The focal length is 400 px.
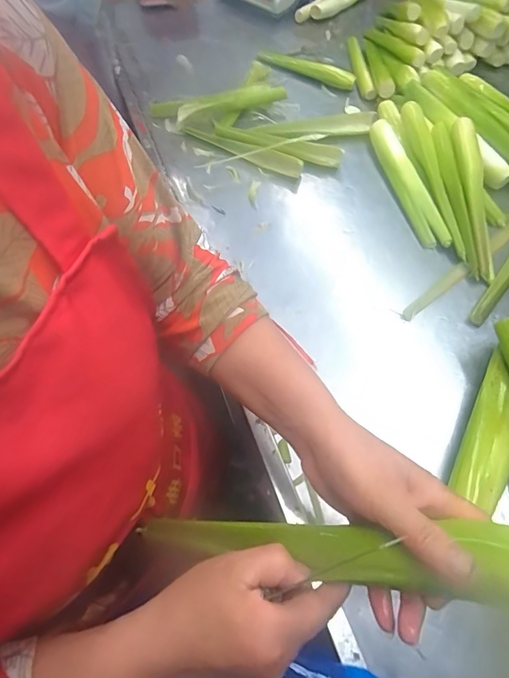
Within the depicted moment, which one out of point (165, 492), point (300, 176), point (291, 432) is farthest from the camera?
point (300, 176)

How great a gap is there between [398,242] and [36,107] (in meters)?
0.538

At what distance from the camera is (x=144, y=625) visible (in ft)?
0.865

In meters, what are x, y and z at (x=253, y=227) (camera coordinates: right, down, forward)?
(-0.001, -0.184, 0.621)

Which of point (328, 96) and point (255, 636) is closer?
point (255, 636)

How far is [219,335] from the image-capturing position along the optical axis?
320 mm

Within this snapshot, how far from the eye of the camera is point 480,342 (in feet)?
1.721

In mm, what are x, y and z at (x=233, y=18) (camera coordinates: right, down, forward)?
(-55, -856, 977)

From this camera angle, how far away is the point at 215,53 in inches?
39.09

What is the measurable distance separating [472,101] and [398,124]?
132 millimetres

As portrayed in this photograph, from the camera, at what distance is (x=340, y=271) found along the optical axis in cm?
57.9

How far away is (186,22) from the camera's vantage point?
3.241 ft

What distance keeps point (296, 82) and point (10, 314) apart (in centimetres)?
87.3

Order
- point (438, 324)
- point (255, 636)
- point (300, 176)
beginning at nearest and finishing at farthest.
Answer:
1. point (255, 636)
2. point (438, 324)
3. point (300, 176)

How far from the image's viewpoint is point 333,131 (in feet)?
2.272

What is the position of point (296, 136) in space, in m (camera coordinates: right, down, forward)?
(0.076, -0.367, 0.676)

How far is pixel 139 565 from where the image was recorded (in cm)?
34.8

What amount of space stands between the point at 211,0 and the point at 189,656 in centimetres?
135.1

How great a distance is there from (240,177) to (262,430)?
0.447 meters

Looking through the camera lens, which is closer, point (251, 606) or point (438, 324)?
point (251, 606)

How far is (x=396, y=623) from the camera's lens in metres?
0.274

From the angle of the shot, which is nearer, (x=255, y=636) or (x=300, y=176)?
(x=255, y=636)

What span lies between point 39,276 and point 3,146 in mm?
57
